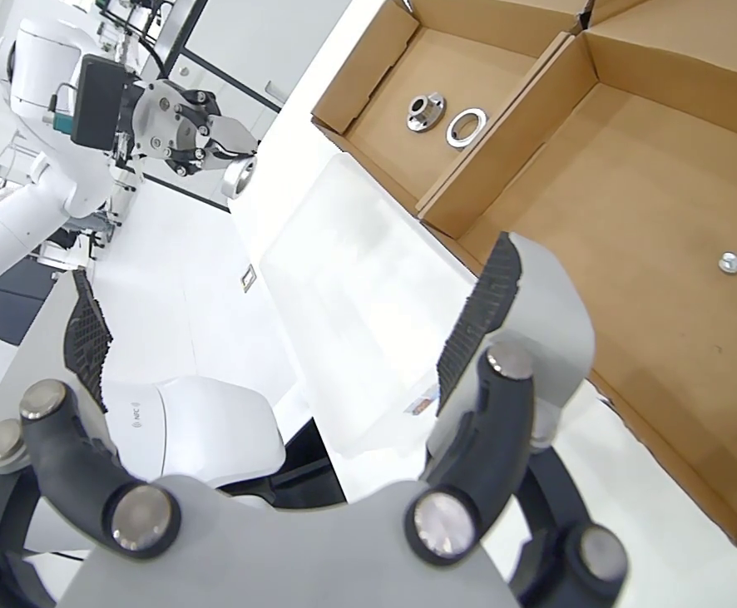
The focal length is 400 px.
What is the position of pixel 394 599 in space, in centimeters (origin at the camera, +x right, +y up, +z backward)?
(0.3, -3.8, -5.6)

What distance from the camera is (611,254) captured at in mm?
356

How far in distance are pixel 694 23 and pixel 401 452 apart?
1.488 ft

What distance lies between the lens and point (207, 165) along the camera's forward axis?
362 mm

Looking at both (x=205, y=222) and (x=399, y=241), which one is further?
(x=205, y=222)

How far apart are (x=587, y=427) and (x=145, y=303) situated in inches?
142.78

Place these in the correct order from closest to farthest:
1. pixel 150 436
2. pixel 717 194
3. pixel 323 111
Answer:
pixel 717 194 < pixel 150 436 < pixel 323 111

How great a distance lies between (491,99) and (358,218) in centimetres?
22.8

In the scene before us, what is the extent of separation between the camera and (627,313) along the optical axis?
13.39 inches

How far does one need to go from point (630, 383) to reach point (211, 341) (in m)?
2.279

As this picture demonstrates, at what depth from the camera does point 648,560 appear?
11.94 inches

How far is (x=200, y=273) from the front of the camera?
2615 millimetres

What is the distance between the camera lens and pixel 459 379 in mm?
89

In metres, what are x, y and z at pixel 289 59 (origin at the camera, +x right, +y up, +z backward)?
(-0.217, 0.660, -0.987)

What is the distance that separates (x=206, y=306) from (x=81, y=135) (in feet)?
7.714

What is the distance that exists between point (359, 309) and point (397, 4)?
454 millimetres

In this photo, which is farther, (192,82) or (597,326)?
(192,82)

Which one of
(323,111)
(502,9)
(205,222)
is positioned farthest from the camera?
(205,222)

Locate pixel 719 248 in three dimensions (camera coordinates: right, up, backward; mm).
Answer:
(250, 39, -310)

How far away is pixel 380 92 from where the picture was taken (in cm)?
60.2

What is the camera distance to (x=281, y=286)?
0.674 m

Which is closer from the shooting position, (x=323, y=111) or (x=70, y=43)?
(x=70, y=43)

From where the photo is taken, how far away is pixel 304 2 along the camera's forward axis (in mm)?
918
